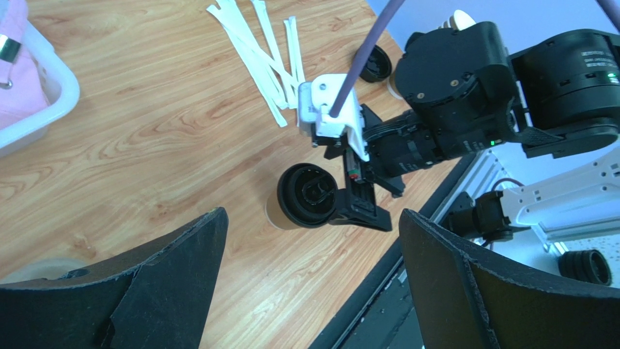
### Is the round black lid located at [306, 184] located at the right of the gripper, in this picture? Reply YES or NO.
NO

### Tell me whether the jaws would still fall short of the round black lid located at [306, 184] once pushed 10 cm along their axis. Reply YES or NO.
YES

